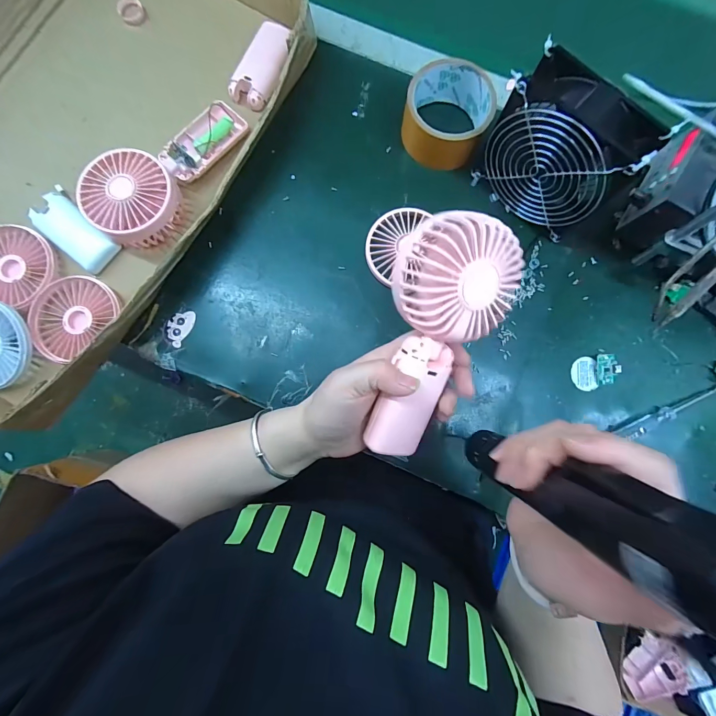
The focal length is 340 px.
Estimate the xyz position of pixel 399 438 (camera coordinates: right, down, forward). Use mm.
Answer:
(32, 63, 265)

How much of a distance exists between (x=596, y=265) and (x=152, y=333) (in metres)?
0.474

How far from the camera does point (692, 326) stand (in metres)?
0.351

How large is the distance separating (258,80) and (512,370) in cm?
41.1

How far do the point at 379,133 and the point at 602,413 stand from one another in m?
0.381

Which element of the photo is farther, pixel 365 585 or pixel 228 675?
pixel 365 585

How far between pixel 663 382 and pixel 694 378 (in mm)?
32

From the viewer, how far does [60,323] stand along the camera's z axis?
349mm

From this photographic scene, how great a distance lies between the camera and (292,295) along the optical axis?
1.190ft

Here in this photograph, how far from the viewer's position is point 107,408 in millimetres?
1007

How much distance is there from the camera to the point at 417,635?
0.218m

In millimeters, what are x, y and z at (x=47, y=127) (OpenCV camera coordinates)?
(-337, -250, 370)

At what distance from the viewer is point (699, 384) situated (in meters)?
0.348

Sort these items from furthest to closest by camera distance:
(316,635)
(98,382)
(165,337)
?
(98,382), (165,337), (316,635)

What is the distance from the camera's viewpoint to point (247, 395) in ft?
1.140

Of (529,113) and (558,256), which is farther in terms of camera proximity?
(558,256)

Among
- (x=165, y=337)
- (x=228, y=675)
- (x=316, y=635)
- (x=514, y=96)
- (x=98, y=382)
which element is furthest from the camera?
(x=98, y=382)

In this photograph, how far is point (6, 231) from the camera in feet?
1.132

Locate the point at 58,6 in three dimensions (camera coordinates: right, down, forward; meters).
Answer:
(-0.337, -0.396, 0.383)

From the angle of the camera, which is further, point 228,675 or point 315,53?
point 315,53

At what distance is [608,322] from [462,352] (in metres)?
0.208

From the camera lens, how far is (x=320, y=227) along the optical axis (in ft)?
1.210

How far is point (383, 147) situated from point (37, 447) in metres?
1.311
